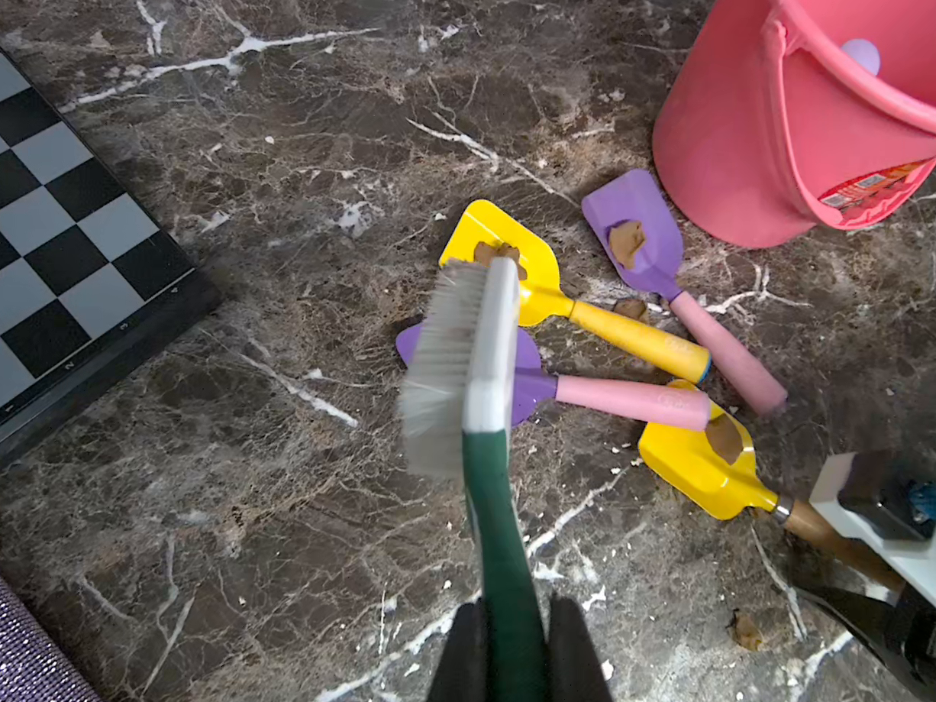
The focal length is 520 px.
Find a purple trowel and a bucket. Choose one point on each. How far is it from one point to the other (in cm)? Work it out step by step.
Purple trowel: pixel (627, 200), depth: about 40.7 cm
Bucket: pixel (790, 143), depth: about 30.1 cm
Difference across the image: about 7.0 cm
Depth difference = 40.7 - 30.1 = 10.6 cm
Distance = sqrt(difference across the image^2 + depth difference^2) = sqrt(7.0^2 + 10.6^2) = 12.7 cm
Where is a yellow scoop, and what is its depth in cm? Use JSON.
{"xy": [485, 225], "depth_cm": 37.4}
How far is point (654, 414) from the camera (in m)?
0.347
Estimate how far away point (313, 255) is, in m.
0.360
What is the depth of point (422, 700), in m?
0.289
